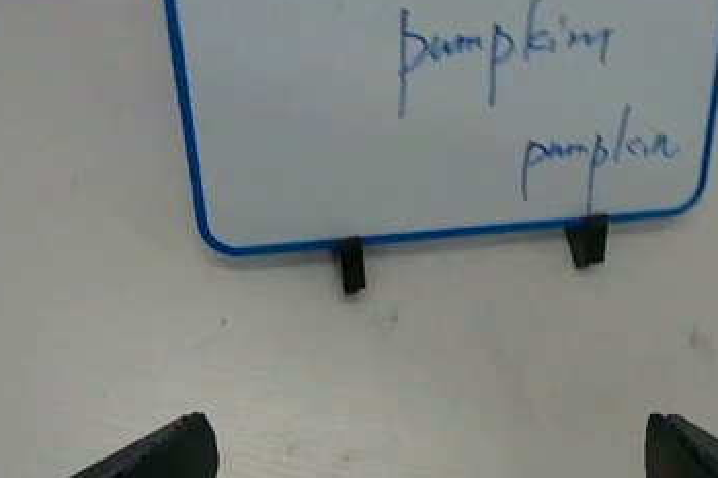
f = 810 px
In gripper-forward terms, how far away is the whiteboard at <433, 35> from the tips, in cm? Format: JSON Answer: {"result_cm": 29.4}
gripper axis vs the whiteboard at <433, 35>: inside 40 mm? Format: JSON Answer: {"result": false}
